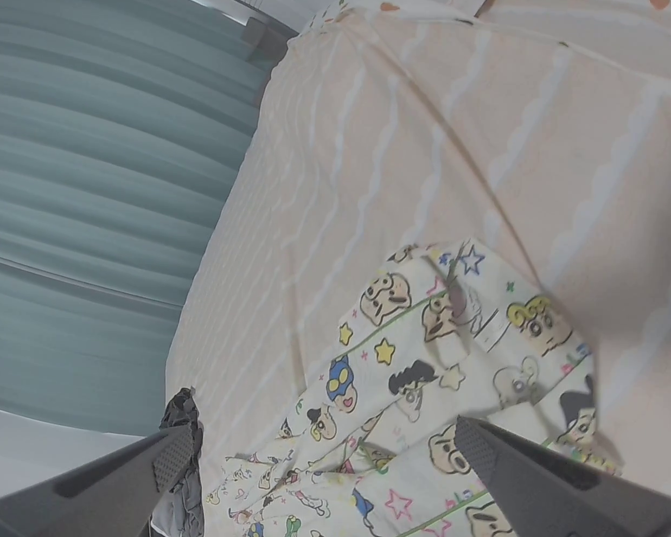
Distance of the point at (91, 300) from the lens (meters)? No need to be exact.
1.40m.
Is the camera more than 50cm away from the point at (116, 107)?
Yes.
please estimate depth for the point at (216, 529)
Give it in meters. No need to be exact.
0.45m.
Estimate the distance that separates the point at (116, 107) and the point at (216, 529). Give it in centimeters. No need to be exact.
176cm.
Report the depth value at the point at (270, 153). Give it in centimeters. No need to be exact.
74cm.
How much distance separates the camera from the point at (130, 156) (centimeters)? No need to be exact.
121cm.
